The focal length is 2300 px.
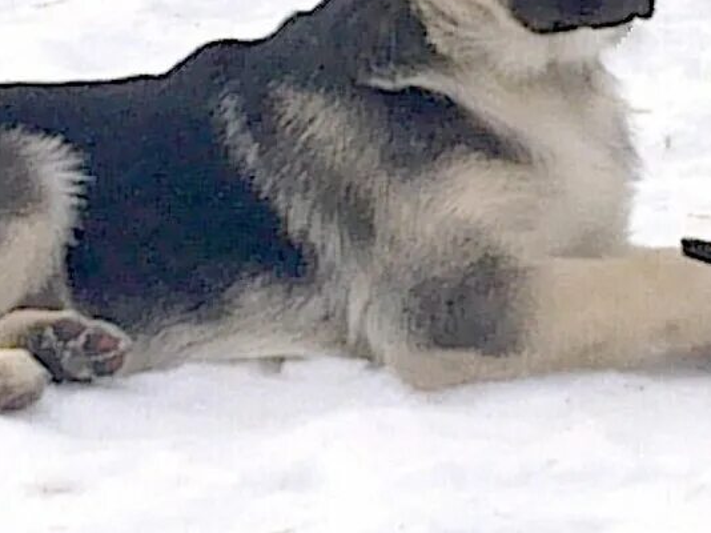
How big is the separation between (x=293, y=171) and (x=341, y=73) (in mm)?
236

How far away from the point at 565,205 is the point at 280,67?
0.71 meters

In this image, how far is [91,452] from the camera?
4.22 m

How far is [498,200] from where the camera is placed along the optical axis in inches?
186

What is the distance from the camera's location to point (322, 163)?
16.0ft

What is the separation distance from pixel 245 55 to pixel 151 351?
733mm

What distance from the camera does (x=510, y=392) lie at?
4.59 m

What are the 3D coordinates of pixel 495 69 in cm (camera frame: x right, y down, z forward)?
(30, -41, 486)

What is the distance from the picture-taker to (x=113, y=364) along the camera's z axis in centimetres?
469

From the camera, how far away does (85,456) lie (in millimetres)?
4192

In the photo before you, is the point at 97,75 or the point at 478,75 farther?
the point at 97,75

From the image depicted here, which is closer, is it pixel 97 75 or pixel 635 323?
pixel 635 323

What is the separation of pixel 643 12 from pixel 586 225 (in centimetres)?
48

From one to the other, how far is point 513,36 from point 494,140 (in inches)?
8.9

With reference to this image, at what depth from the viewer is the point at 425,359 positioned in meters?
4.71

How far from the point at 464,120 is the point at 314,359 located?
595 mm

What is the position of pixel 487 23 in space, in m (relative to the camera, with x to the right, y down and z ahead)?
(0.28, -0.51, 4.83)

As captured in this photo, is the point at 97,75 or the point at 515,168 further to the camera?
the point at 97,75

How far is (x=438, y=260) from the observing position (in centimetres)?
473

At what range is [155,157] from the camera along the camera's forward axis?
492 centimetres

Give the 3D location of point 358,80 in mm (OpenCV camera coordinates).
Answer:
(8, -396, 4906)
